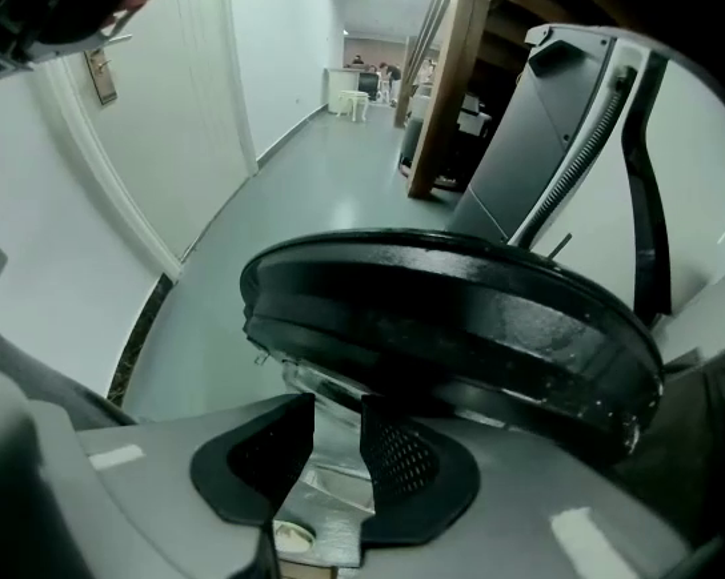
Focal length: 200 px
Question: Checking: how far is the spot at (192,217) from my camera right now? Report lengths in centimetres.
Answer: 85.5 cm

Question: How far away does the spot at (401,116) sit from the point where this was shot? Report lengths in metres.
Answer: 2.359 m

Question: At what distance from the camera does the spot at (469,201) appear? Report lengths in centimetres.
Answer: 65.1 cm

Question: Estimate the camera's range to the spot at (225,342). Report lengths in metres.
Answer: 0.675 m

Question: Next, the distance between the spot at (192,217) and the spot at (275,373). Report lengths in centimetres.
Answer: 96.5 cm

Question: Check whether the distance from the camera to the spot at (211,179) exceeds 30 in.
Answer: Yes

